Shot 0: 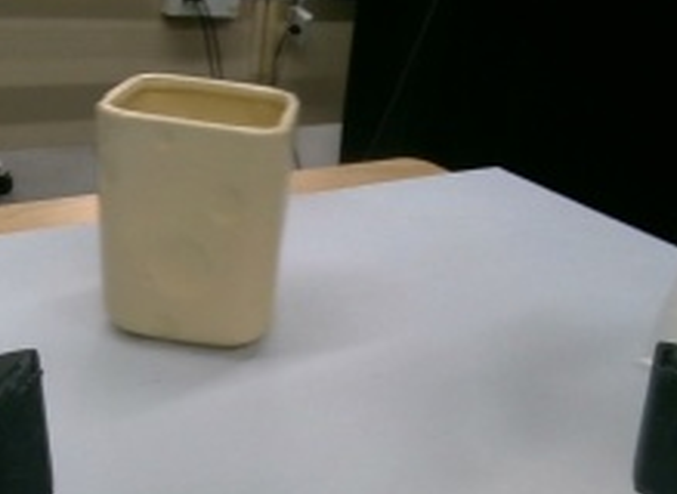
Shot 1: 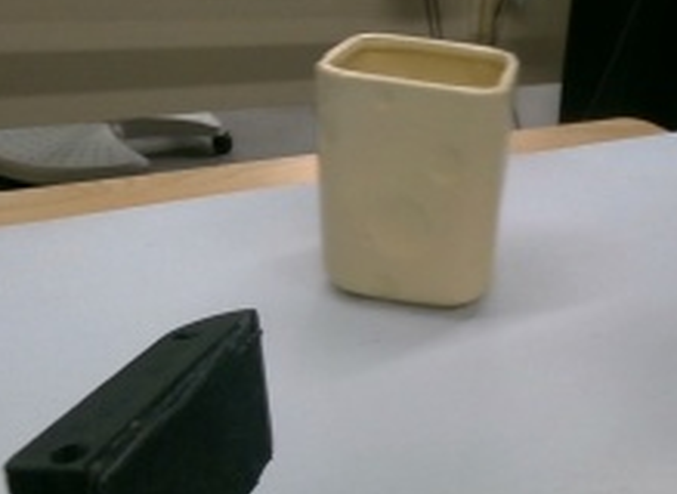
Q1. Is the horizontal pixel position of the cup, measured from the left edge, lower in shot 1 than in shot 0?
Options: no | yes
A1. no

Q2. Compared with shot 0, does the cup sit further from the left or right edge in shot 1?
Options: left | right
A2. left

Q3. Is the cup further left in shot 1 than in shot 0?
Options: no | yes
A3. no

